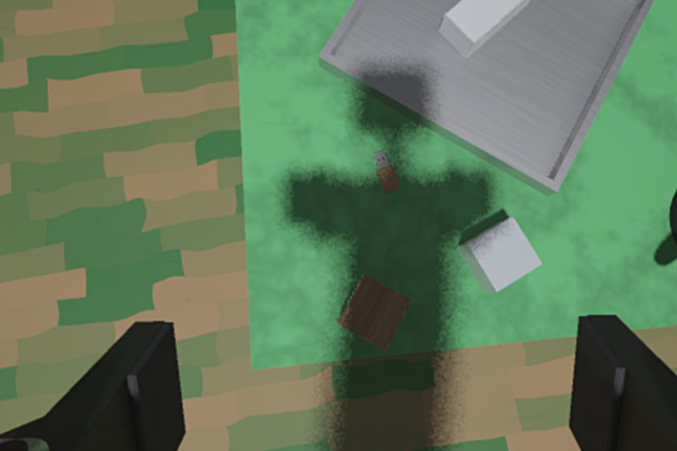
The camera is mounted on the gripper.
Aligning the claw with the box at pixel column 488, row 7 in the tool frame takes 83 mm right and 78 mm up.
Aligning the claw with the tray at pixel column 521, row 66 in the tool frame takes 114 mm right and 35 mm up.
From the hand's current position, point column 639, row 113 is to the right.
Along the gripper's pointing direction, the cube at pixel column 499, row 256 lies ahead of the fingertips by 247 mm.
Compared with the fingertips, the cube at pixel column 499, row 256 sits off to the side by 82 mm right.
The approach-axis offset between the TCP and the cube at pixel column 374, row 312 is 229 mm.
